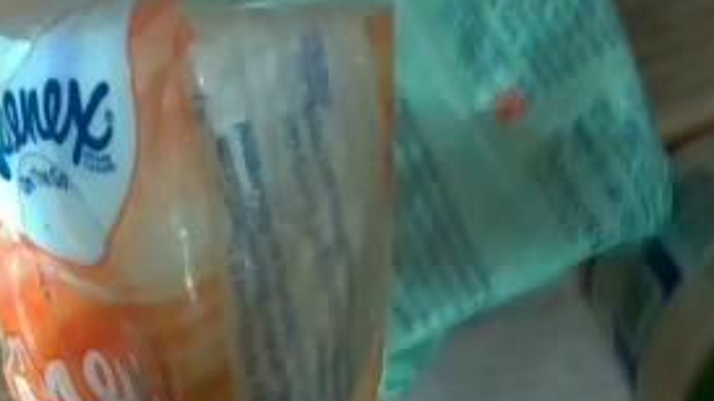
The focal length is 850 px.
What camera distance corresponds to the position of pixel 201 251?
0.281ft

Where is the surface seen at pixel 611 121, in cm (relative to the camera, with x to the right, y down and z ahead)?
(4.1, -1.3, 14.3)

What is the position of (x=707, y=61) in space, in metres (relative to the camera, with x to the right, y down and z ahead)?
(0.067, -0.027, 0.171)

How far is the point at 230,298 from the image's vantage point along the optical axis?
8.7 centimetres

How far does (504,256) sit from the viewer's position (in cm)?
14.5

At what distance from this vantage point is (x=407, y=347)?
151 millimetres

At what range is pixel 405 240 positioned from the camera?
14.5 centimetres

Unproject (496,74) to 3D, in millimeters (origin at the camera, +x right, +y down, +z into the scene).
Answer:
(22, -21, 143)

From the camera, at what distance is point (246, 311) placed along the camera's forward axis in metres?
0.088

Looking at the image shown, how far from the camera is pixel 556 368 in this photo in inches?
7.64

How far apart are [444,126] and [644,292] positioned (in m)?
0.045

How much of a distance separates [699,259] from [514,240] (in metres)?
0.029

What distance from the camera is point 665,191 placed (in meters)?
0.151

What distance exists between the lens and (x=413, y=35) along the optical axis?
0.141 m
